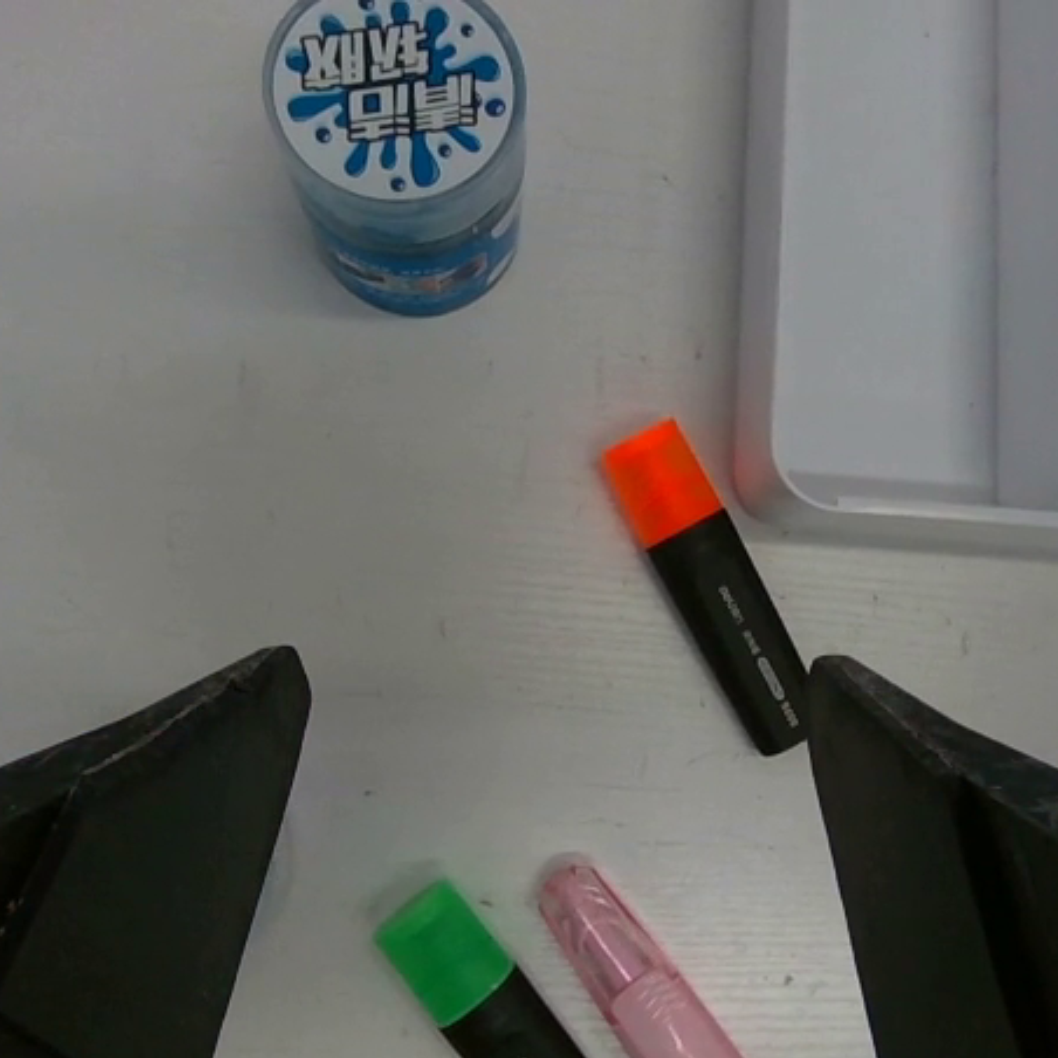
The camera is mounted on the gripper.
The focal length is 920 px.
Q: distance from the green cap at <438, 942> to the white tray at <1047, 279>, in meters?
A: about 0.278 m
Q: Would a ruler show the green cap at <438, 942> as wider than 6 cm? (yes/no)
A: no
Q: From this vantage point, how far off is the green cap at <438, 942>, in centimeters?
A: about 25.2 cm
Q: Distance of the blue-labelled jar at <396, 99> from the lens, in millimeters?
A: about 222 mm
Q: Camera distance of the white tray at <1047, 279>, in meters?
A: about 0.297 m
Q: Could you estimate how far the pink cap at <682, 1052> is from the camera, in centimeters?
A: about 25.8 cm
